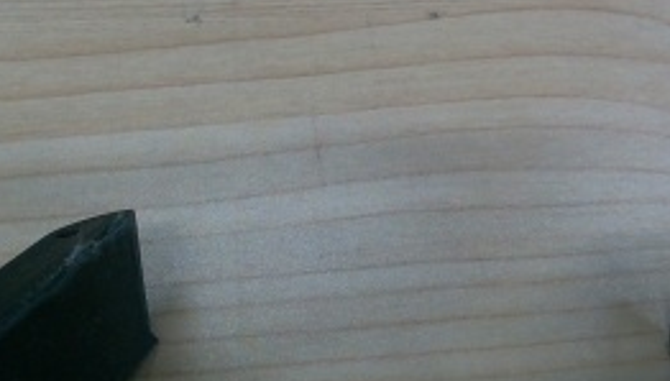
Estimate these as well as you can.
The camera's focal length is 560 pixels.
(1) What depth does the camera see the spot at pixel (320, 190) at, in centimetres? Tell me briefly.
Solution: The depth of the spot at pixel (320, 190) is 11.1 cm.
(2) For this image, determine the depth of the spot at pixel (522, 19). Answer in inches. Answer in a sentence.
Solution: The spot at pixel (522, 19) lies at roughly 5.1 in from the camera.
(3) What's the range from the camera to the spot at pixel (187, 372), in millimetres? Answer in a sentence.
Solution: Seen from the camera, the spot at pixel (187, 372) lies at a depth of 95 mm.
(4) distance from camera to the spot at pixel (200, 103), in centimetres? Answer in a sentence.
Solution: In camera coordinates, the spot at pixel (200, 103) has a depth of 12.1 cm.
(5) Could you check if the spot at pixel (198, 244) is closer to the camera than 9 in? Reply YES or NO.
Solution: YES
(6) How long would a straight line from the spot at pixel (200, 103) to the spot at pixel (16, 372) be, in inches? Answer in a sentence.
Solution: The spot at pixel (16, 372) lies at a distance from the spot at pixel (200, 103) of about 2.8 in.
